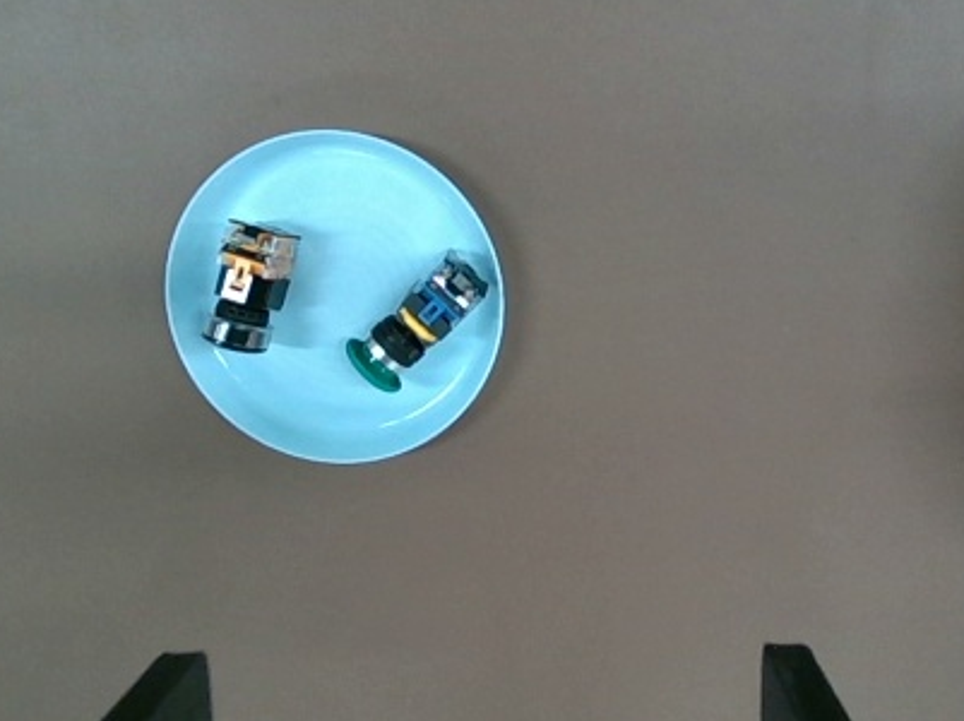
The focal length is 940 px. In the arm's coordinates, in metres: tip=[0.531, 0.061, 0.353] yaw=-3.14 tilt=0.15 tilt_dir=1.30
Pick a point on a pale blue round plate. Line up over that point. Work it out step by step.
Pale blue round plate: pixel (376, 212)
Going straight down, the gripper lands at: (558, 274)
Gap right in the picture ≈ -0.099 m
Gap up in the picture ≈ 0.036 m
Picture right, in the arm's axes = (cos(yaw), sin(yaw)) = (cos(-3.14), sin(-3.14)) = (-1.000, -0.002)
Picture up, in the arm's axes = (-sin(yaw), cos(yaw)) = (0.002, -1.000)
Move = gap right · picture right + gap up · picture up = -0.099 · (-1.000, -0.002) + 0.036 · (0.002, -1.000) = (0.099, -0.036) m
New position = tip + move = (0.531, 0.061) + (0.099, -0.036) = (0.630, 0.025) m
Length of the move = √(0.099² + (-0.036)²) = 0.105 m
Lined up to begin with (within 0.02 m)? 0.105 ≥ 0.02, so no
